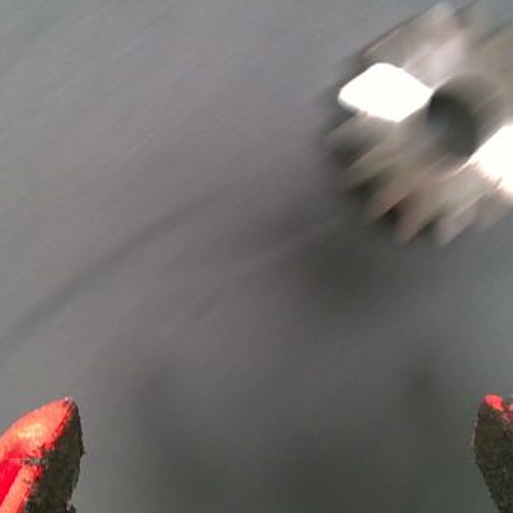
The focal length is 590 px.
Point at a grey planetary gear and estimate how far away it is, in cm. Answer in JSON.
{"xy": [447, 136], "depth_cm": 11.4}
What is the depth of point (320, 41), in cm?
12.6
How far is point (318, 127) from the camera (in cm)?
13.0
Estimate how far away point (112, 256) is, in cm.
13.6
